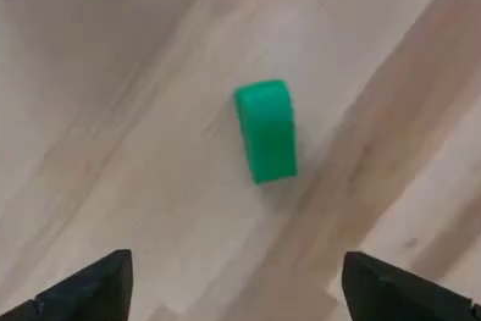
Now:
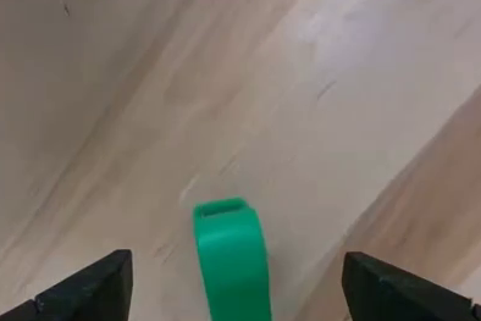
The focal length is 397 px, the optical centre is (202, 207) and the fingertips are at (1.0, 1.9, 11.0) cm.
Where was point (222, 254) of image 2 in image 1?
[260, 103]
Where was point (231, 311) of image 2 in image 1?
[265, 161]
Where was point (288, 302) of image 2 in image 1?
[309, 160]
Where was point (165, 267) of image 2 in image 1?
[213, 139]
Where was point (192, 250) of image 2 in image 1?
[234, 121]
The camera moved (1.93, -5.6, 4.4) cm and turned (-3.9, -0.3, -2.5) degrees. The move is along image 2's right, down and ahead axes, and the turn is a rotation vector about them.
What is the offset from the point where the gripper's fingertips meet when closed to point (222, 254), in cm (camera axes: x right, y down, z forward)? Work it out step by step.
Same point in image 1: (260, 103)
Lens distortion: small
With the camera's turn undone = (260, 103) rotated by (3.9, 0.3, 2.5) degrees = (269, 76)
Shift in y = 76 − 254 = -178 px
Pixels from centre = 76 − 207 = -131 px
Depth = (focal length × move down − pixels from centre × move ahead) ÷ shift = (397 × (-5.6) − (-131) × 4.4) ÷ (-178) = (-2223.2 − (-576.4)) ÷ (-178) = -1646.8 ÷ (-178) = 9.3 cm
Right of the camera = (x − centre x) × depth ÷ focal length = (222 − 202) × 9.3 ÷ 397 = 0.5 cm
Down from the camera = (y − centre y) × depth ÷ focal length = (254 − 207) × 9.3 ÷ 397 = 1.1 cm
Offset = (right, down, depth) − fingertips = (0.5, 1.1, 9.3) − (1.0, 1.9, 11.0) = (-0.5, -0.8, -1.7) cm
Between the fingers? maybe
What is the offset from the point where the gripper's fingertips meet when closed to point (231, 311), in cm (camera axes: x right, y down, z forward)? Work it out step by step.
Same point in image 1: (265, 161)
Lens distortion: small
With the camera's turn undone = (265, 161) rotated by (3.9, 0.3, 2.5) degrees = (270, 136)
Shift in y = 136 − 311 = -175 px
Pixels from centre = 136 − 207 = -71 px
Depth = (focal length × move down − pixels from centre × move ahead) ÷ shift = (397 × (-5.6) − (-71) × 4.4) ÷ (-175) = (-2223.2 − (-312.4)) ÷ (-175) = -1910.8 ÷ (-175) = 10.9 cm
Right of the camera = (x − centre x) × depth ÷ focal length = (231 − 202) × 10.9 ÷ 397 = 0.8 cm
Down from the camera = (y − centre y) × depth ÷ focal length = (311 − 207) × 10.9 ÷ 397 = 2.9 cm
Offset = (right, down, depth) − fingertips = (0.8, 2.9, 10.9) − (1.0, 1.9, 11.0) = (-0.2, 1.0, -0.1) cm
Between the fingers? yes
